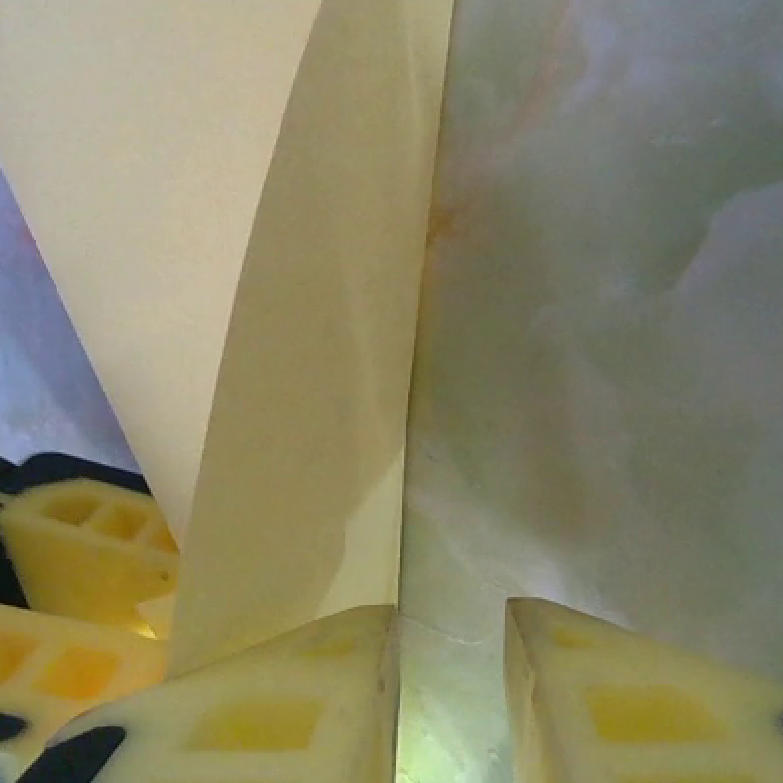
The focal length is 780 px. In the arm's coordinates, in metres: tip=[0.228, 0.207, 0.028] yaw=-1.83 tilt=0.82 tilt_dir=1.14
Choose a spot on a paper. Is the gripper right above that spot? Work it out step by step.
Paper: pixel (201, 66)
Going straight down, the gripper lands at: (544, 577)
Offset right in the picture ~ -0.069 m
Offset up in the picture ~ 0.068 m
Picture right, in the arm's axes = (cos(yaw), sin(yaw)) = (cos(-1.83), sin(-1.83)) = (-0.256, -0.967)
Picture up, in the arm's axes = (-sin(yaw), cos(yaw)) = (0.967, -0.256)
Move = offset right * picture right + offset up * picture up = -0.069 * (-0.256, -0.967) + 0.068 * (0.967, -0.256) = (0.083, 0.049) m
Goal = tip + move = (0.228, 0.207) + (0.083, 0.049) = (0.311, 0.256) m
Length of the move = sqrt(0.083**2 + 0.049**2) = 0.096 m
Lined up (within 0.02 m)? 0.096 >= 0.02, so no
